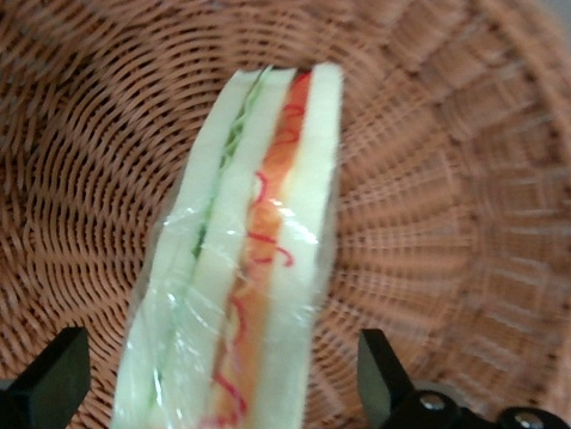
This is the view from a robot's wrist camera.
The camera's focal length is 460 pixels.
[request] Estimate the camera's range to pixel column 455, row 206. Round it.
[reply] ~0.21 m
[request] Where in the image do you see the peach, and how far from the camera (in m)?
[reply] No peach in view, so I can't say.
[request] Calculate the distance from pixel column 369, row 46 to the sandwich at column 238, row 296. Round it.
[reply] ~0.12 m
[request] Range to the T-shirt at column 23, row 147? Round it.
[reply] I can't see the T-shirt here.
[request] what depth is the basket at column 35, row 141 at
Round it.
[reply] ~0.21 m
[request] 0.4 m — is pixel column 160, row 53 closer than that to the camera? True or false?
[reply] true
